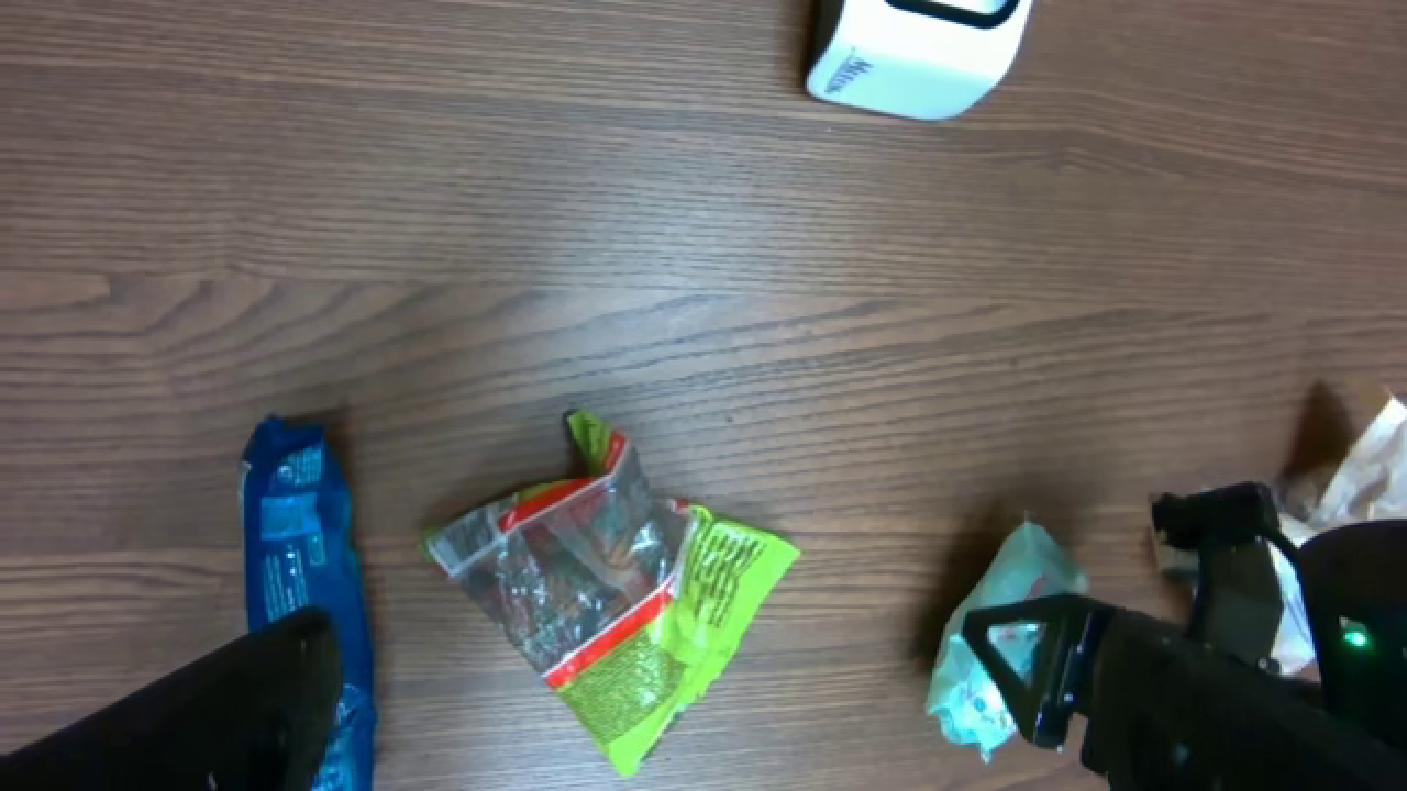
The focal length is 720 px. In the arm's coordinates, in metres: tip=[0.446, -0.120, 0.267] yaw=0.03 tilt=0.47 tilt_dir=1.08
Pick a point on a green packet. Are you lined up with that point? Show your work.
Green packet: at (623, 581)
Going straight down, the gripper lands at: (573, 440)
Error right in the image ≈ 0.020 m
Error up in the image ≈ -0.062 m
Image right, in the arm's axes = (cos(yaw), sin(yaw)) = (cos(0.03), sin(0.03)) = (1.000, 0.030)
Image up, in the arm's axes = (-sin(yaw), cos(yaw)) = (-0.030, 1.000)
Move = error right · image right + error up · image up = 0.020 · (1.000, 0.030) + (-0.062) · (-0.030, 1.000) = (0.022, -0.061) m
New position = tip + move = (0.446, -0.120) + (0.022, -0.061) = (0.468, -0.181) m
Distance to move = √(0.022² + (-0.061)²) = 0.065 m
Lined up (within 0.02 m)? 0.065 ≥ 0.02, so no
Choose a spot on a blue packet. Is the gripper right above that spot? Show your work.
Blue packet: at (295, 502)
Going straight down, the gripper lands at: (573, 440)
Error right in the image ≈ -0.116 m
Error up in the image ≈ -0.022 m
Image right, in the arm's axes = (cos(yaw), sin(yaw)) = (cos(0.03), sin(0.03)) = (1.000, 0.030)
Image up, in the arm's axes = (-sin(yaw), cos(yaw)) = (-0.030, 1.000)
Move = error right · image right + error up · image up = -0.116 · (1.000, 0.030) + (-0.022) · (-0.030, 1.000) = (-0.115, -0.025) m
New position = tip + move = (0.446, -0.120) + (-0.115, -0.025) = (0.331, -0.145) m
Distance to move = √((-0.115)² + (-0.025)²) = 0.118 m
Lined up (within 0.02 m)? 0.118 ≥ 0.02, so no
